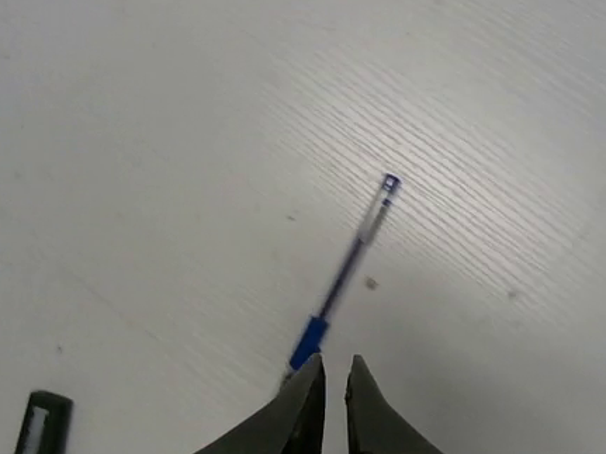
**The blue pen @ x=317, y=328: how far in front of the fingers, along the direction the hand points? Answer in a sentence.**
Looking down the gripper's axis, the fingertips are behind the blue pen @ x=317, y=328 by 98 mm.

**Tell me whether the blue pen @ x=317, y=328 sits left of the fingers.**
yes

